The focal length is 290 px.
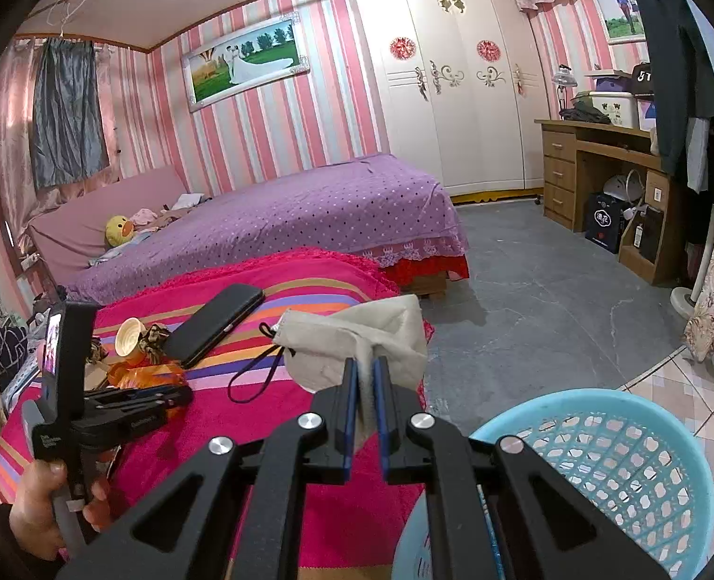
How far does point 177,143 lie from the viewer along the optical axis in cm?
245.0

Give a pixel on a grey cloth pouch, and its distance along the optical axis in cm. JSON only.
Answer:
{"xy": [357, 337], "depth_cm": 13.1}

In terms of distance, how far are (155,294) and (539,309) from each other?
1222 mm

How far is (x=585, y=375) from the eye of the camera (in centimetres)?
66.2

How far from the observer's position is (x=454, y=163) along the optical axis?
2140mm

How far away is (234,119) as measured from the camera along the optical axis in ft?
7.894

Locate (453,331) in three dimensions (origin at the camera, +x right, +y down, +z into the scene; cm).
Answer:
(34.8, 14.9, 100.2)

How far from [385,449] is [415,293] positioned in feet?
3.637

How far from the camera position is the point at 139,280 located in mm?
1057

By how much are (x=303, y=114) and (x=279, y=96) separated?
1.089 ft

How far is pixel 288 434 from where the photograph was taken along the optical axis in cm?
7.0

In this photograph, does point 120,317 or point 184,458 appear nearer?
point 184,458

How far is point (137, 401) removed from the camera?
17.1 centimetres

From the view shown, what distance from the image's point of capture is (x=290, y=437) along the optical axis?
68 mm

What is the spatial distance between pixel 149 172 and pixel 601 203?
12.139 ft

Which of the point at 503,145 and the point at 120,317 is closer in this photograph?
the point at 120,317

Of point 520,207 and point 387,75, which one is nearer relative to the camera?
point 387,75

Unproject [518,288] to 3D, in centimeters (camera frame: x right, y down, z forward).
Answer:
(70.9, -0.7, 113.7)

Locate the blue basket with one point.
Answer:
[612,474]
